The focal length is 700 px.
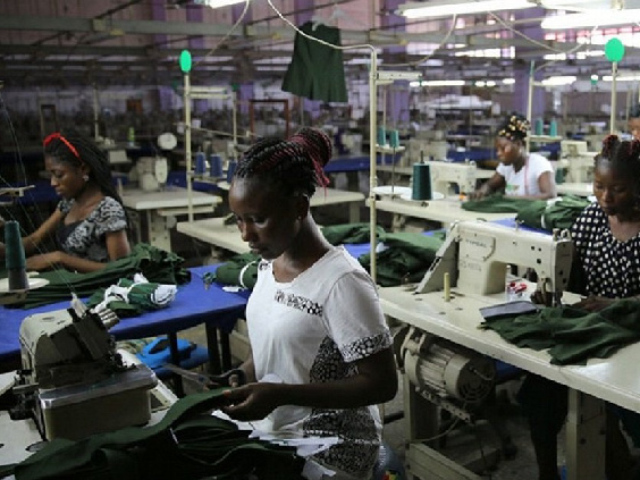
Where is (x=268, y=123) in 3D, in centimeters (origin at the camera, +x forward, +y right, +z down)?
(988, -73, -165)

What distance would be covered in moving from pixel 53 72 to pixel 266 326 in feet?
27.9

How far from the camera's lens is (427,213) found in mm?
5001

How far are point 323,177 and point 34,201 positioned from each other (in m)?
5.03

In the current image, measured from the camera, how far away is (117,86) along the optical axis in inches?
479

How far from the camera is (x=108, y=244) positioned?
3.27 meters

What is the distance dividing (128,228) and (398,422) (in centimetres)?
165

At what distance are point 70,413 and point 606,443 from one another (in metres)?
1.87

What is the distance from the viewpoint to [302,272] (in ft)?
5.55

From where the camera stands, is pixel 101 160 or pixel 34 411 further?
pixel 101 160

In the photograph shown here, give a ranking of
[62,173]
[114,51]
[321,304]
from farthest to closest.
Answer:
[114,51] > [62,173] > [321,304]

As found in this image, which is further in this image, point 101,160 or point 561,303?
point 101,160

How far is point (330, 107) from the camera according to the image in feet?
37.8

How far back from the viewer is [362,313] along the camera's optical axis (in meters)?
1.57

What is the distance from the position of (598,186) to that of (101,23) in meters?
4.48

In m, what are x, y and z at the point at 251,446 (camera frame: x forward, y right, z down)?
(1.44, -0.14, 0.42)

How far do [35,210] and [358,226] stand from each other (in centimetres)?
385

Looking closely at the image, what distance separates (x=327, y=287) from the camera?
1.61 metres

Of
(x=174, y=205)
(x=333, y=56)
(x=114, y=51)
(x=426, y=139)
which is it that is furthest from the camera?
(x=426, y=139)

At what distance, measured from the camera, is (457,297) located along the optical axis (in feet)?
9.05

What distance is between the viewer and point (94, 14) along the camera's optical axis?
9161mm

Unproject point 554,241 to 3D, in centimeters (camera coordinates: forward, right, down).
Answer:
(238, 79, 0)

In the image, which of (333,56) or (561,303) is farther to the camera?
(333,56)
